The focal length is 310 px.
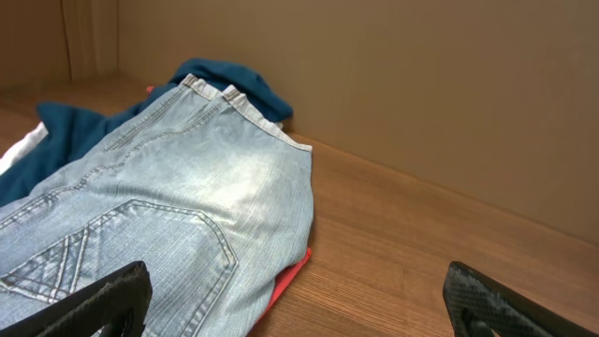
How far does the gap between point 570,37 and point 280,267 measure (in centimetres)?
53.6

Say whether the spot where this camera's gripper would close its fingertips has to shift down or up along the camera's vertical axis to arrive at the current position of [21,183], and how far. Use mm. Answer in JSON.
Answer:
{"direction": "up", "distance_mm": 21}

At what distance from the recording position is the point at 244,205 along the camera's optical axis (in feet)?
1.05

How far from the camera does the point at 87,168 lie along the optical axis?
298 mm

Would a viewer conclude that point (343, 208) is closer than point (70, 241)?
No

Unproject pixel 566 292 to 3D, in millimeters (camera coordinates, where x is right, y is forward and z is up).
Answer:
(381, 430, -176)

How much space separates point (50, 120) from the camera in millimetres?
346

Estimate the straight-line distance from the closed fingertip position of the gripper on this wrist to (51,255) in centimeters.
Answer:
20.8

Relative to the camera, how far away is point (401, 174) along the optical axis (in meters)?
0.61

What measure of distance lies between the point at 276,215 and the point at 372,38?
1.180ft

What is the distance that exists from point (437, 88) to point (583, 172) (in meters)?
0.30

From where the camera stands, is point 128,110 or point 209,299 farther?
point 128,110

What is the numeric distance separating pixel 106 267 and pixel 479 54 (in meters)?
0.57

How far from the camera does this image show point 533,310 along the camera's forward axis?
64 mm

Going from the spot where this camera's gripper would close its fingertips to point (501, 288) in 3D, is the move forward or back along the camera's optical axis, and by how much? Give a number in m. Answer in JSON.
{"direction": "back", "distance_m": 0.023}

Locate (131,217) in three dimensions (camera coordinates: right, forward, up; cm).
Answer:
(-14.2, 25.4, -4.1)

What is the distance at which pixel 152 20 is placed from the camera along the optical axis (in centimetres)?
59.7

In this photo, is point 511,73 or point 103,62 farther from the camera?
point 103,62

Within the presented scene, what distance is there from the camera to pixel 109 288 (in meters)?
0.07

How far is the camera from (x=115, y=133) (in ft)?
1.20

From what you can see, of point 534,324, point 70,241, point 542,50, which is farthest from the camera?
point 542,50

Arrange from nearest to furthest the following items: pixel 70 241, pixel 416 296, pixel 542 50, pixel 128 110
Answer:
pixel 70 241, pixel 416 296, pixel 128 110, pixel 542 50

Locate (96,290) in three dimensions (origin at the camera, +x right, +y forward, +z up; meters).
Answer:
(-0.049, 0.072, -0.029)

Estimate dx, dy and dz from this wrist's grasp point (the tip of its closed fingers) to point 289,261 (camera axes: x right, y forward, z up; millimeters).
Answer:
(-9, 200, -56)

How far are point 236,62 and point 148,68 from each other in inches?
8.26

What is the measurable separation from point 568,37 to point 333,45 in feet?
1.16

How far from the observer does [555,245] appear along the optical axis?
0.54 metres
